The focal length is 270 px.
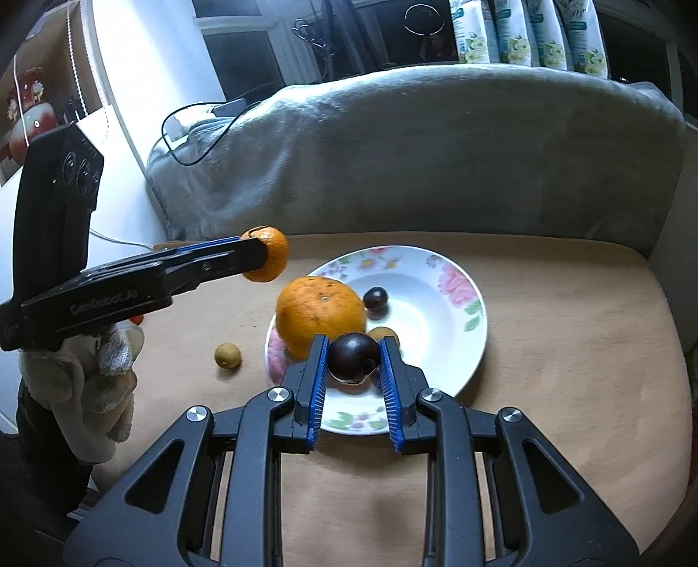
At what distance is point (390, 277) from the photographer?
0.255 m

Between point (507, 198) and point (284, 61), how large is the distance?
3.354ft

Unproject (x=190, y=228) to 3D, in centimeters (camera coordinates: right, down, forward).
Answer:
(-31.9, -9.5, 46.4)

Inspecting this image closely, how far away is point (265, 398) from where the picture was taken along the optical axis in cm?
7.6

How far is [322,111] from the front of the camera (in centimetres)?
22.8

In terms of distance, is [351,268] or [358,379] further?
[351,268]

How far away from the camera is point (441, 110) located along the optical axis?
0.634 feet

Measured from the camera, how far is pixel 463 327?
7.30 inches

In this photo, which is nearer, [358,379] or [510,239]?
[358,379]

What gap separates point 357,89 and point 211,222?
12.55 inches

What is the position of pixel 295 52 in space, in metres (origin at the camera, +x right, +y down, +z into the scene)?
(-0.212, -0.869, 0.764)

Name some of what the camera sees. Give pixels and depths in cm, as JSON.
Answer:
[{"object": "blanket", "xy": [437, 153], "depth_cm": 22.3}, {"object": "desk", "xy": [568, 350], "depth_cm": 15.7}, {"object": "table", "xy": [568, 371], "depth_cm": 14.6}, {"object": "floral plate", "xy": [441, 306], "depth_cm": 21.4}]

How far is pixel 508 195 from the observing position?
22.3cm

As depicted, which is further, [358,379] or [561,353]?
[561,353]

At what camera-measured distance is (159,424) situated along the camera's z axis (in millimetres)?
201

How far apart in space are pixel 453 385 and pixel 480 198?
0.182m

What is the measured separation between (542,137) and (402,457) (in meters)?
0.278

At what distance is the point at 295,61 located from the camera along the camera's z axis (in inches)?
31.08
